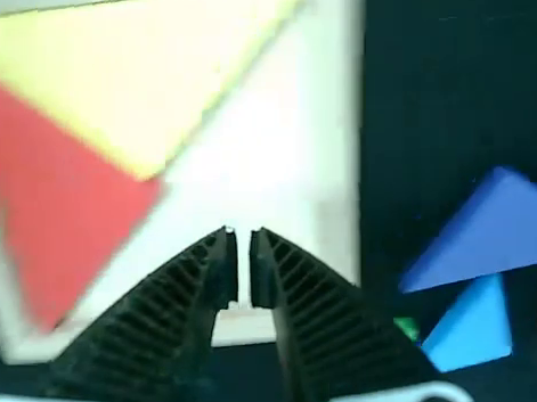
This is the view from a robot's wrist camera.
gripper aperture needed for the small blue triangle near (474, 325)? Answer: 0.027 m
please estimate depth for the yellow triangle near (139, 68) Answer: 0.141 m
